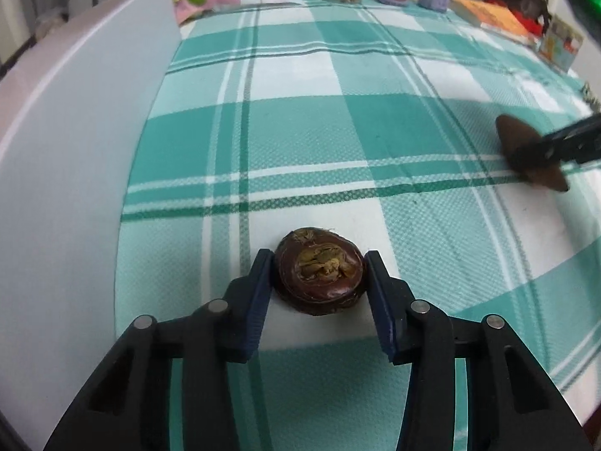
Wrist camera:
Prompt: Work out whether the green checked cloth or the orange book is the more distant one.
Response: The orange book sits farther back.

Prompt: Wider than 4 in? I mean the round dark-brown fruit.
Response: no

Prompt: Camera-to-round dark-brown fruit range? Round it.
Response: 4 in or so.

